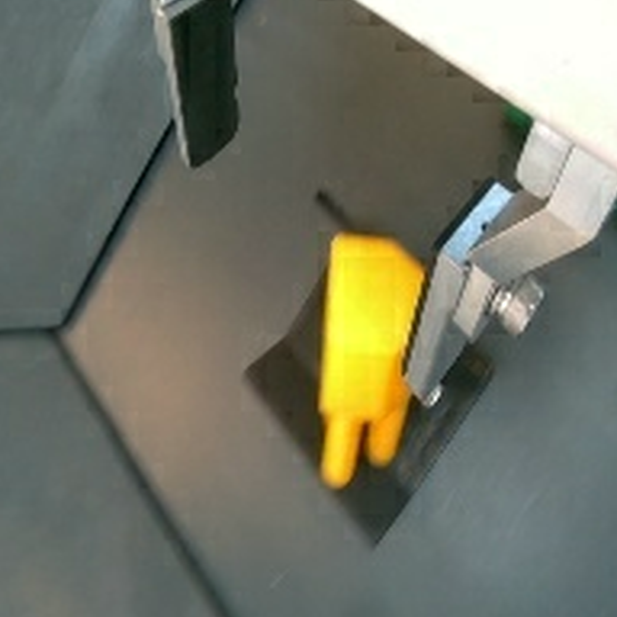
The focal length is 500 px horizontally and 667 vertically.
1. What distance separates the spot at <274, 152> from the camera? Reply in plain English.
15.2 inches.
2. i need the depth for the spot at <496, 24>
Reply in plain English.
Roughly 2.6 inches from the viewpoint.
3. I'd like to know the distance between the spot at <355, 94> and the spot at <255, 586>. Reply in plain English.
Roughly 11.0 inches.
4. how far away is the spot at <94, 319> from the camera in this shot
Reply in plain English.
Close to 17.0 inches.
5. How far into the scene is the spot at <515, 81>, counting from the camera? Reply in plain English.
2.7 inches from the camera.
